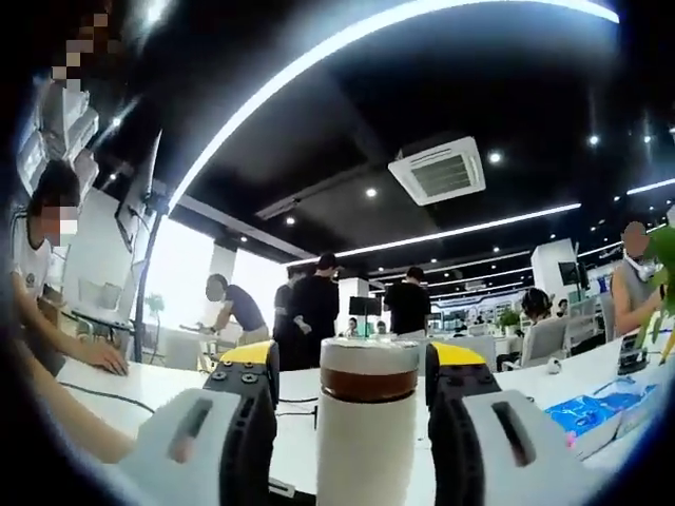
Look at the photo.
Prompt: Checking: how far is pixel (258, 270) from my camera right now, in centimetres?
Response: 499.9 cm

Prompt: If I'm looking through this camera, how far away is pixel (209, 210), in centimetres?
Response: 345.8 cm

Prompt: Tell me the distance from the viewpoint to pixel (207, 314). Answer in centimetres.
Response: 364.7 cm

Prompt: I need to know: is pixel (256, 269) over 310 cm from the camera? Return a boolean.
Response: True

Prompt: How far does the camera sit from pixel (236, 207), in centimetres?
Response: 358.7 cm

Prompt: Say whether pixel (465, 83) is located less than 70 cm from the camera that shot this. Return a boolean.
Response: False

